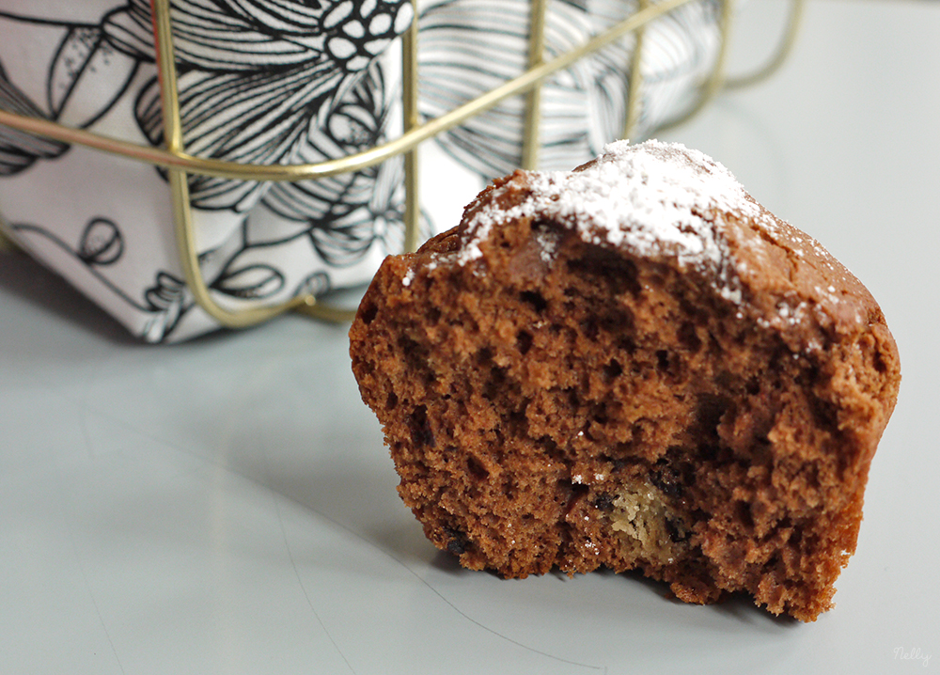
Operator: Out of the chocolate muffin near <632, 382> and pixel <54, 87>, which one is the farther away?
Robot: Pixel <54, 87> is farther.
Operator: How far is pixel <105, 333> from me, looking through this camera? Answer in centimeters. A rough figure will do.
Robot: 25 cm, roughly.
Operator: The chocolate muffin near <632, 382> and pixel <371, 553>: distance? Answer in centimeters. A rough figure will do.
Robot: The distance is about 4 cm.
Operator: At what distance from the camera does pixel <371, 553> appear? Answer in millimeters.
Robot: Looks like 196 mm.
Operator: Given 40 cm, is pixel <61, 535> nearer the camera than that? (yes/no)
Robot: yes
